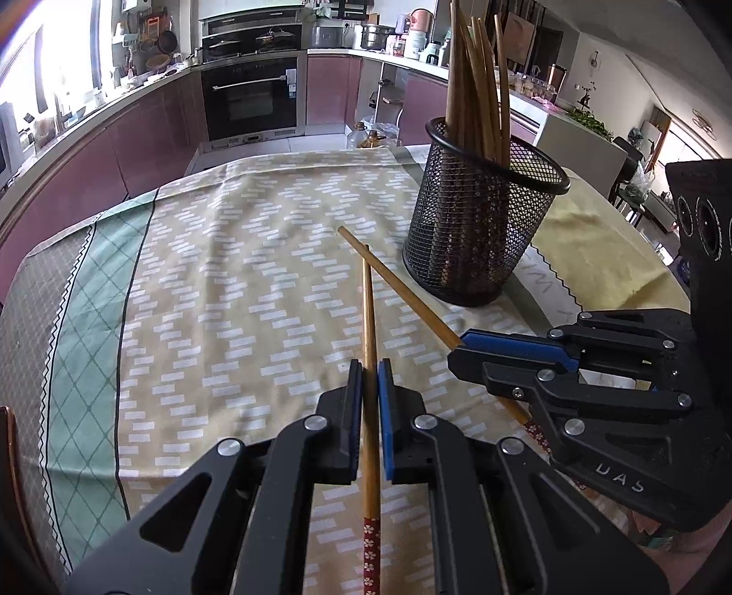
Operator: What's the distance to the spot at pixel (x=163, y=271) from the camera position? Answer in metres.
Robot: 0.167 metres
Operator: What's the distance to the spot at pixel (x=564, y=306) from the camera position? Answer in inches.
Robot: 7.4 inches
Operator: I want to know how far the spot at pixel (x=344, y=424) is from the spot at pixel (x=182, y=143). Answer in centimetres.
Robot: 213.2 centimetres
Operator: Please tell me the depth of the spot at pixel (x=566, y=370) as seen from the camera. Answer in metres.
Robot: 0.094 metres
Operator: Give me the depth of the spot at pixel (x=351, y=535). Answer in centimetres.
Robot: 9.1 centimetres
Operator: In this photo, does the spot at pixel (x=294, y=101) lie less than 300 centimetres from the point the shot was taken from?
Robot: yes
